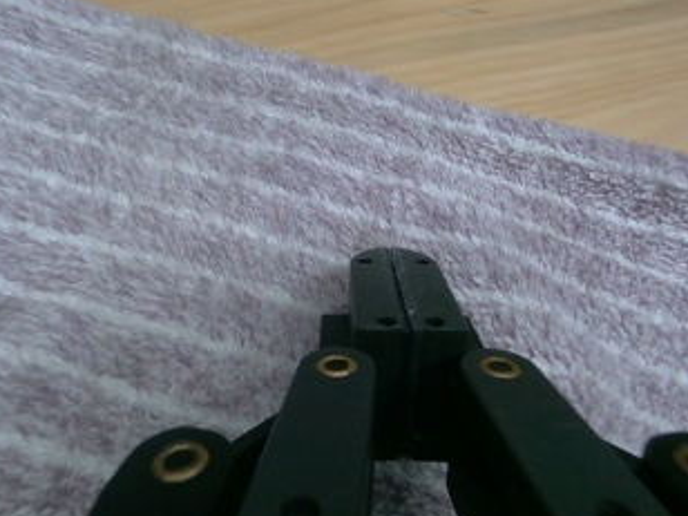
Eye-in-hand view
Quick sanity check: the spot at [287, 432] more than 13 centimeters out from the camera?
no

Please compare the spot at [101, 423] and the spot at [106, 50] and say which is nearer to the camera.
the spot at [101, 423]

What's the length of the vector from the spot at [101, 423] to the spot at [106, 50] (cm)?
12.3 centimeters

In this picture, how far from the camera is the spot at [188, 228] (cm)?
13.1 centimeters

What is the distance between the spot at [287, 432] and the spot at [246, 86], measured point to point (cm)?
12.5 centimeters

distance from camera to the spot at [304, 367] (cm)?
7.4 centimeters

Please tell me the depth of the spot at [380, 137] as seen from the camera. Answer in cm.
15.1 centimeters

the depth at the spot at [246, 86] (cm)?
15.6 centimeters

